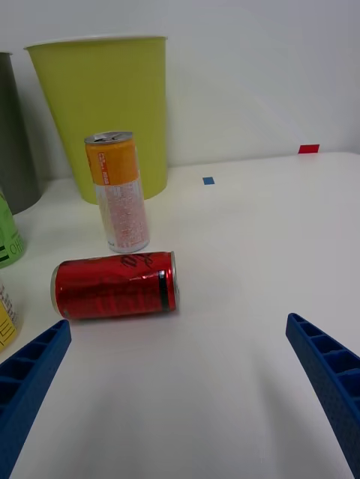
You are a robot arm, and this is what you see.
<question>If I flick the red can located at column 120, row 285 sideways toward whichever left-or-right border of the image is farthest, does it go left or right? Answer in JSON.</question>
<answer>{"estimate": "right"}</answer>
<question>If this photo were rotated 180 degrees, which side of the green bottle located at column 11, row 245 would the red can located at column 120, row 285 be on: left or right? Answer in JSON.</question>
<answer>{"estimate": "left"}</answer>
